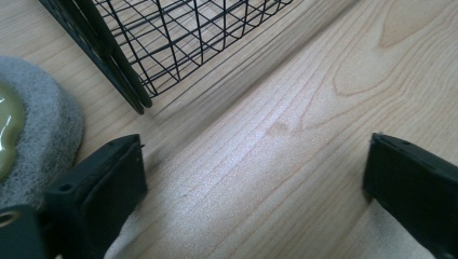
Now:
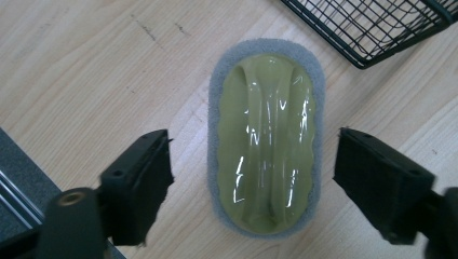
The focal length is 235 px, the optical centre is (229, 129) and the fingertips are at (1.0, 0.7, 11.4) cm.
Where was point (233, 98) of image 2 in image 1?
out of view
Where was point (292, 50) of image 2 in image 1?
[14, 69]
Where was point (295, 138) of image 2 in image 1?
out of view
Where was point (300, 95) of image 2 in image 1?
out of view
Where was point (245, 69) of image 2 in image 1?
out of view
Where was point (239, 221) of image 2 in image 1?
out of view
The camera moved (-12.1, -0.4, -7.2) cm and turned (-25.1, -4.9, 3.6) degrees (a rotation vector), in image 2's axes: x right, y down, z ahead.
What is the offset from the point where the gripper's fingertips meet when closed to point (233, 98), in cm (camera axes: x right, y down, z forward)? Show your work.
Match in image 1: out of view, so can't triangulate
Estimated depth ≈ 14.2 cm
Right of the camera = (x - centre x) · depth / focal length = (233 - 229) · 14.2 / 235 = 0.2 cm
Down from the camera = (y - centre y) · depth / focal length = (98 - 129) · 14.2 / 235 = -1.9 cm
From the fingertips = (right, down, depth) - fingertips = (0.2, -1.9, 14.2) - (1.0, 0.7, 11.4) = (-0.8, -2.6, 2.8) cm
Is that point where the fingertips would close? no
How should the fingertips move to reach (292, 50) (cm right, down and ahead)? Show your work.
Match in image 1: (14, 69)
Lens distortion: small
Corrected for the turn = (14, 69) rotated by (25.1, 4.9, -3.6) degrees = (0, -36)
Disparity in x = 0 - 292 = -292 px
Pixels from centre = 0 - 229 = -229 px
Depth = (focal length · move right - pixels from centre · move ahead) / disparity = (235 · (-12.1) - (-229) · (-7.2)) / (-292) = (-2843.5 - 1648.8) / (-292) = -4492.3 / (-292) = 15.4 cm
Right of the camera = (x - centre x) · depth / focal length = (292 - 229) · 15.4 / 235 = 4.1 cm
Down from the camera = (y - centre y) · depth / focal length = (50 - 129) · 15.4 / 235 = -5.2 cm
From the fingertips = (right, down, depth) - fingertips = (4.1, -5.2, 15.4) - (1.0, 0.7, 11.4) = (3.1, -5.9, 4.0) cm
Is that point where the fingertips would close? no
